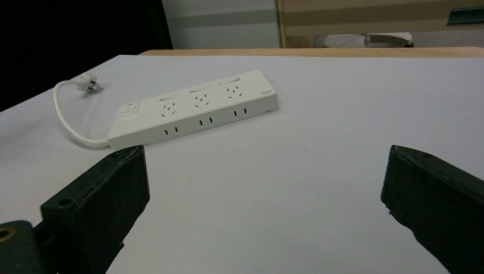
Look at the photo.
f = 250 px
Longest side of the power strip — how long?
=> About 0.208 m.
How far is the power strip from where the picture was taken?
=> About 0.309 m.
